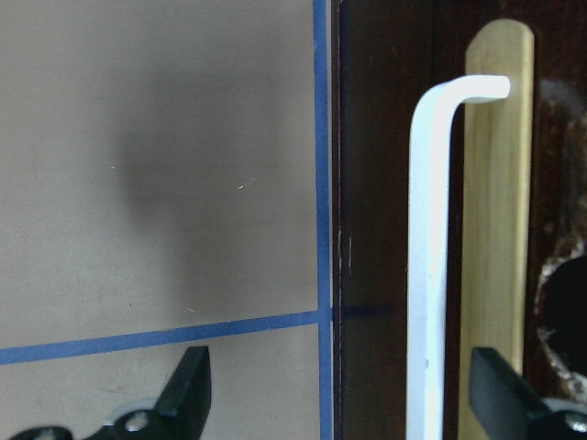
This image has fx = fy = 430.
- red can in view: No
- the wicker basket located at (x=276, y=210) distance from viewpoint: Not in this picture
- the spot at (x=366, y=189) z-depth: 26.9 cm
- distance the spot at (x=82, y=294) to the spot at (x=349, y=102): 21.3 cm
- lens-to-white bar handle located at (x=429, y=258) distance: 14.8 cm
